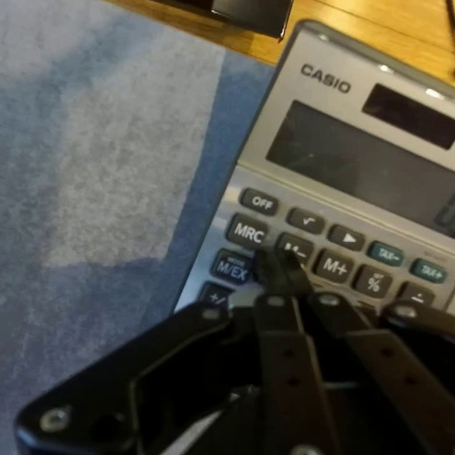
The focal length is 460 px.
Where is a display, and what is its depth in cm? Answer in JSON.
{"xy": [324, 149], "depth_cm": 16.8}
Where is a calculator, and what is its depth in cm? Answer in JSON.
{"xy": [386, 168], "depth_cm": 17.1}
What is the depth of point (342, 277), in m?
0.178
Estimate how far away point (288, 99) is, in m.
0.161
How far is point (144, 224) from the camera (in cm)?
18.3
